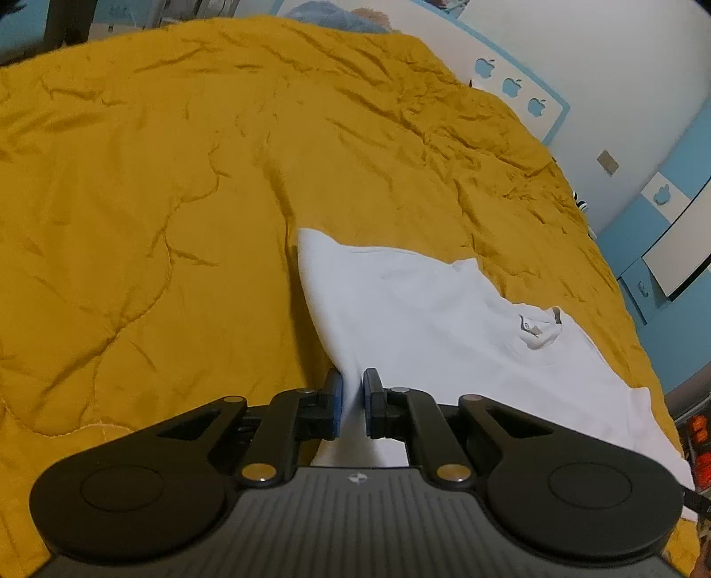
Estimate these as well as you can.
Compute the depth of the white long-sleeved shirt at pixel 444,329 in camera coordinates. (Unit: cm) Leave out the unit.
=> 24.9
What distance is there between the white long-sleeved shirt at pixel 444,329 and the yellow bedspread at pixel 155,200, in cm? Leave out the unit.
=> 24.9
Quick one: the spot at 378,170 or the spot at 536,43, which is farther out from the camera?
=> spot at 536,43
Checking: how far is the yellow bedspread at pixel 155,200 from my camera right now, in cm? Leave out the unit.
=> 21.9
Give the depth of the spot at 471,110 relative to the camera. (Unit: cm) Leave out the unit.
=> 100.5
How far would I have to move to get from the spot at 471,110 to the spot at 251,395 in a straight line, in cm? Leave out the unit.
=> 120.5
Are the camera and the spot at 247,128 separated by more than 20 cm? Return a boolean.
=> True
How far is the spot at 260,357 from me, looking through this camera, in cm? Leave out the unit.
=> 18.9
